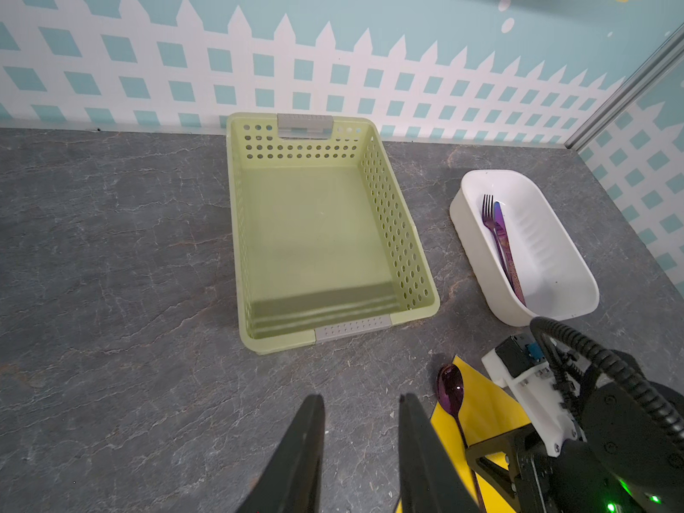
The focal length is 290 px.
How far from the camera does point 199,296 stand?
1.164 ft

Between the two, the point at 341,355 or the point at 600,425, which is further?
the point at 341,355

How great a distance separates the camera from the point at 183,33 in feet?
1.274

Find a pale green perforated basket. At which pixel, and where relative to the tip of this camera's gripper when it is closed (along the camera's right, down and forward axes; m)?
(402, 249), offset (0.077, -0.058, 0.282)

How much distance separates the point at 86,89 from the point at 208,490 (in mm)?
506

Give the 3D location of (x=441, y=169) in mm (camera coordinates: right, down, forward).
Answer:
(198, -161, 547)

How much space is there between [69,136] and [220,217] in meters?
0.237

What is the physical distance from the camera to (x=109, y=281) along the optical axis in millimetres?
345

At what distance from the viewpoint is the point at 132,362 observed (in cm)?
31.3

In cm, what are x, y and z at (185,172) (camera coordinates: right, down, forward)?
(-22.6, -11.4, 43.0)

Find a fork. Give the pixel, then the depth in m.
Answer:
[488, 208], 0.513 m

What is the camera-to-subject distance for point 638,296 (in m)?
0.499

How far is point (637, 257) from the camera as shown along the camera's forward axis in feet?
1.798

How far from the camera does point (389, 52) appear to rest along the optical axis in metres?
0.455

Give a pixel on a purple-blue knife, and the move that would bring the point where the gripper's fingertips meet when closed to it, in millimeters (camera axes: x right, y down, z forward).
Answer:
[505,240], offset (284, -75, 391)

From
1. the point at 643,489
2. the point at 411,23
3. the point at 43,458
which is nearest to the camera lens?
the point at 643,489

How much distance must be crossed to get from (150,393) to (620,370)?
0.380 metres

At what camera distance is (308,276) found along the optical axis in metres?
0.389

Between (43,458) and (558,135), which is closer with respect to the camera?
(43,458)

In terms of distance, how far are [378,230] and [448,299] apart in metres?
0.142
